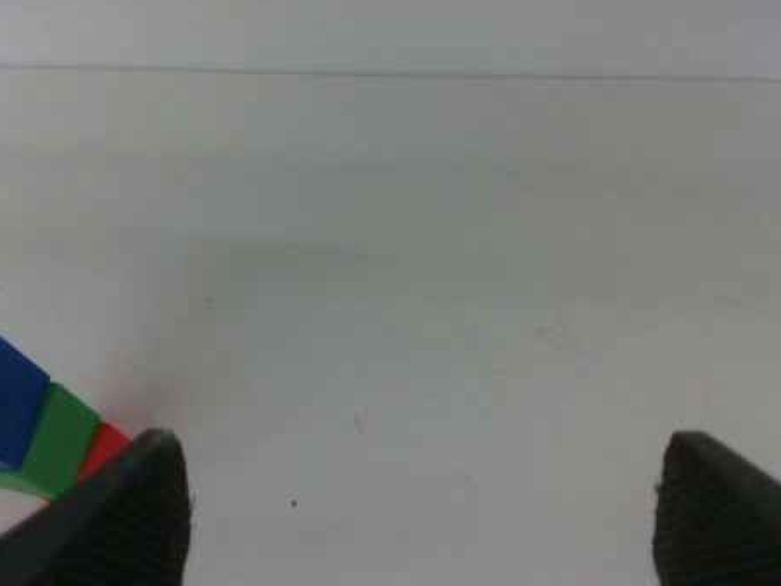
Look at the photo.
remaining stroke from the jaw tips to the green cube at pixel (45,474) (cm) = 25.0
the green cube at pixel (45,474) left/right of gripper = left
